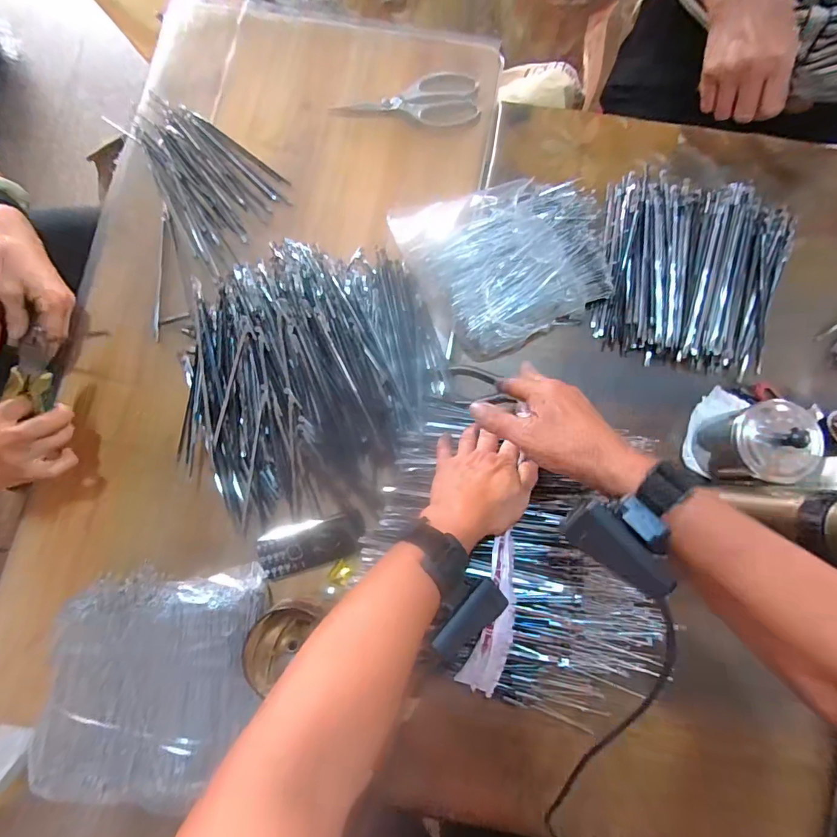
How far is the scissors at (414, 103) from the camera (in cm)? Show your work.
Opposite edges: (331, 110), (478, 105)
True size parallel to the image plane ≈ 19.8 cm
Apparent size = √((478 − 331)² + (110 − 105)²) = 147 px
Focal length ≈ 460 px
Distance = focal length × true size ÷ apparent size = 460 × 19.8 ÷ 147 = 62.0 cm
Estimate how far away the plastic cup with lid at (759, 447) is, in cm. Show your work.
Opposite edges: (692, 442), (824, 442)
True size parallel to the image plane ≈ 14.1 cm
Apparent size = 824 − 692 = 132 px
Distance = focal length × true size ÷ apparent size = 460 × 14.1 ÷ 132 = 49.1 cm
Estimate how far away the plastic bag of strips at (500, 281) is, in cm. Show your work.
Opposite edges: (404, 264), (598, 203)
True size parallel to the image plane ≈ 24.7 cm
Apparent size = √((598 − 404)² + (264 − 203)²) = 203 px
Distance = focal length × true size ÷ apparent size = 460 × 24.7 ÷ 203 = 56.0 cm
